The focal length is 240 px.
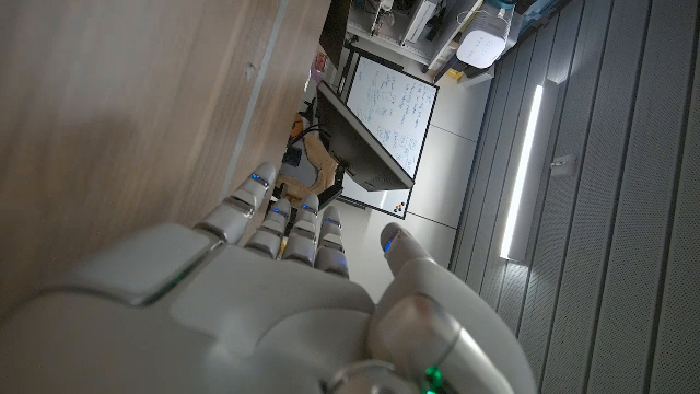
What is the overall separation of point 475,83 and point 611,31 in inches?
40.41

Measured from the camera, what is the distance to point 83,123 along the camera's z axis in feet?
0.298

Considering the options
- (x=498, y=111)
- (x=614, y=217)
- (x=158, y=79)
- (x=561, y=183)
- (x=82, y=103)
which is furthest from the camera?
(x=498, y=111)

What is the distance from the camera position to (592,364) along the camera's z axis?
1190mm

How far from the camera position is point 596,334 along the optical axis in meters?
1.218

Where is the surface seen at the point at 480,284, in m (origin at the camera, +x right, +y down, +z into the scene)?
(1.136, 0.630, 2.035)

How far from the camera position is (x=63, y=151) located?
0.288 feet

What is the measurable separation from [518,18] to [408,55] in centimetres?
87.8

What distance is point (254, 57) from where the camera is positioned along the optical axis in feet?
0.673

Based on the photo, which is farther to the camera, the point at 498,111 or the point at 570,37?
the point at 498,111

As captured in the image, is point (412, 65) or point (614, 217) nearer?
point (614, 217)

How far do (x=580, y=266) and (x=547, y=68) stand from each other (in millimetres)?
1650

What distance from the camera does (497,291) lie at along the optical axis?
1.859 meters

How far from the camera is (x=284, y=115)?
35.7cm

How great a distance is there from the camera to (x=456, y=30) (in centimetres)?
201.9

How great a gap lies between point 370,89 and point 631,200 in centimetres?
182.3

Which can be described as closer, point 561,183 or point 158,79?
point 158,79

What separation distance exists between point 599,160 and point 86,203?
2173mm

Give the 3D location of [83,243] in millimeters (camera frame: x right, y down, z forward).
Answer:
(-116, 17, 107)

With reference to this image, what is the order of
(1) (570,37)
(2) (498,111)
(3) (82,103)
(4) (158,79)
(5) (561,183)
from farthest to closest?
(2) (498,111), (1) (570,37), (5) (561,183), (4) (158,79), (3) (82,103)

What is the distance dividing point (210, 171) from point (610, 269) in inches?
72.89

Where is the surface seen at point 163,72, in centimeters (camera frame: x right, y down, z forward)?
(-8.9, -5.9, 11.9)

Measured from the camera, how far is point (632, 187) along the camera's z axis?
1281 millimetres
